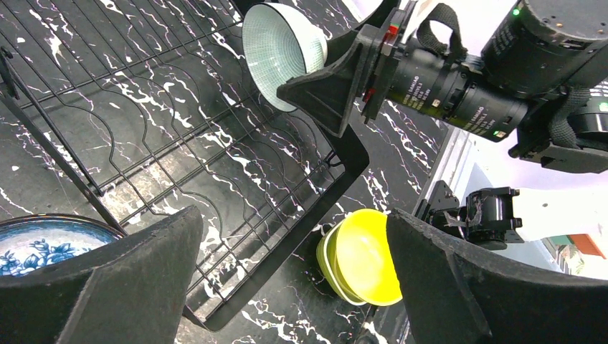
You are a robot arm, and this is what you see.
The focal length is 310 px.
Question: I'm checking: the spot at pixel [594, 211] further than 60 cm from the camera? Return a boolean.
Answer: false

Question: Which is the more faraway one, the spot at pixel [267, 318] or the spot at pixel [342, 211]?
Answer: spot at pixel [342, 211]

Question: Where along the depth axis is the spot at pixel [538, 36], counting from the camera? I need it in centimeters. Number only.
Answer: 18.4

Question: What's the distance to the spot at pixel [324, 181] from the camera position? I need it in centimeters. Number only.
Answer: 45.4

